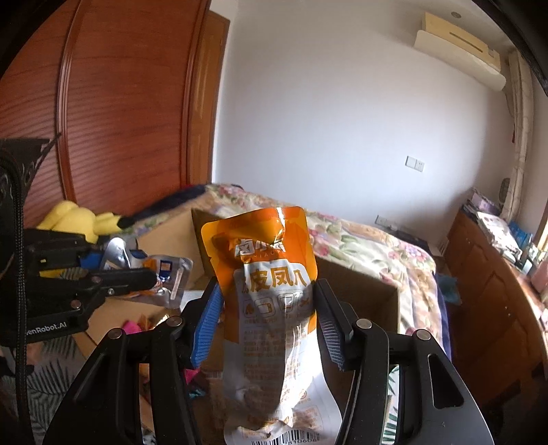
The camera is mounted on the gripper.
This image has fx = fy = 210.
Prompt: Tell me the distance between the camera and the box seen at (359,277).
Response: The camera is 227 mm from the box seen at (359,277).

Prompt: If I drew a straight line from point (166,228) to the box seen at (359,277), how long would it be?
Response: Estimated: 256 mm.

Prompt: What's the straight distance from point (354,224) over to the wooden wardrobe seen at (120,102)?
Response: I'd say 1335 mm.

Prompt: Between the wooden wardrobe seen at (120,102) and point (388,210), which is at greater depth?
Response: The farther one is point (388,210).

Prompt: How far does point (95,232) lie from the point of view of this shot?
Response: I'd estimate 546 mm.

